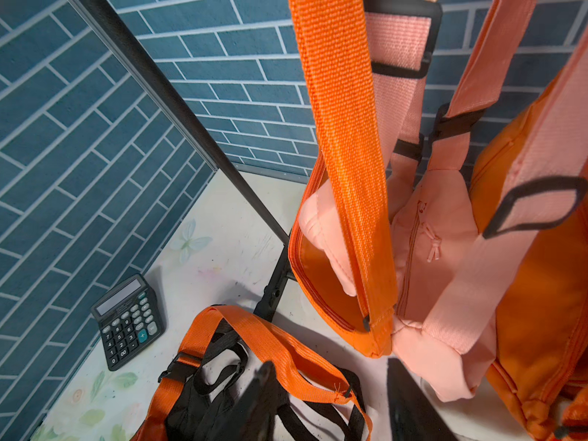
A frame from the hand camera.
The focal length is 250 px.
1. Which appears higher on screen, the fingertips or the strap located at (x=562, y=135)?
The strap located at (x=562, y=135).
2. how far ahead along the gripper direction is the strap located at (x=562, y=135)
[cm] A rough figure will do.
4 cm.
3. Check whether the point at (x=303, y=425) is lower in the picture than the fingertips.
Yes.
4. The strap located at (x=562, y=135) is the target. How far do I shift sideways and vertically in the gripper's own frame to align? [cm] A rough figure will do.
Right by 9 cm, up by 8 cm.
